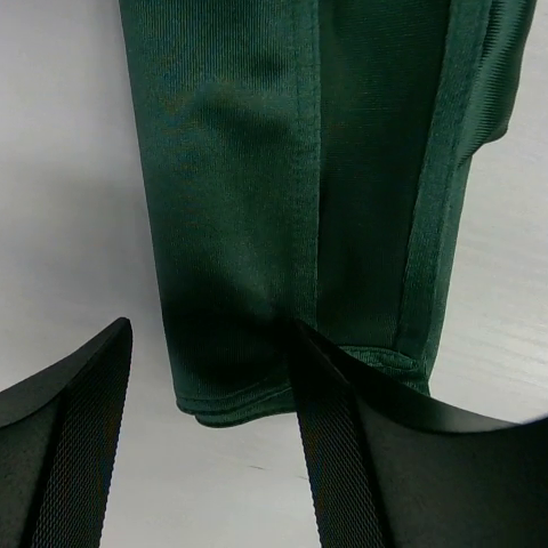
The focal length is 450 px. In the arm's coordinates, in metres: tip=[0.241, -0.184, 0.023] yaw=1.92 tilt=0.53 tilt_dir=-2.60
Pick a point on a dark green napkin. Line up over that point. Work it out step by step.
Dark green napkin: at (312, 130)
Spot straight below the gripper: (207, 331)
Offset right in the picture ≈ 0.030 m
Offset up in the picture ≈ 0.064 m
Picture right, in the arm's axes = (cos(yaw), sin(yaw)) = (cos(1.92), sin(1.92)) = (-0.342, 0.940)
Picture up, in the arm's axes = (-sin(yaw), cos(yaw)) = (-0.940, -0.342)
Move = offset right * picture right + offset up * picture up = 0.030 * (-0.342, 0.940) + 0.064 * (-0.940, -0.342) = (-0.070, 0.006) m
New position = tip + move = (0.241, -0.184) + (-0.070, 0.006) = (0.171, -0.178) m
Length of the move = sqrt((-0.070)^2 + 0.006^2) = 0.070 m
Lined up before moving (within 0.02 m)? 0.070 >= 0.02, so no
